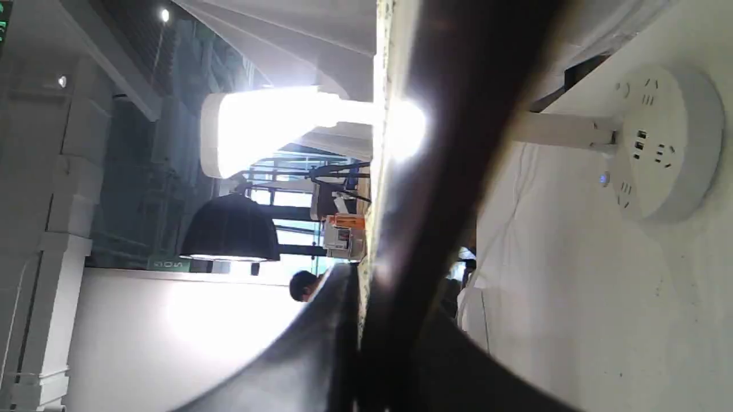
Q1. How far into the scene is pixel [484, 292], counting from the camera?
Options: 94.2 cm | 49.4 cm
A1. 94.2 cm

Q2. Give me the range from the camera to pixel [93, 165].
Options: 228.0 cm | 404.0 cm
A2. 404.0 cm

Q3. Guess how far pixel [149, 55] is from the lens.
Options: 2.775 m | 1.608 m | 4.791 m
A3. 4.791 m

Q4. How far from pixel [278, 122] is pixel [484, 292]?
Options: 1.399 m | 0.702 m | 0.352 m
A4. 0.702 m

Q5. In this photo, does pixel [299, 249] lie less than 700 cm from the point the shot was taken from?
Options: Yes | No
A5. Yes

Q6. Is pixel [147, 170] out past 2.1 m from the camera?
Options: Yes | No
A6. Yes

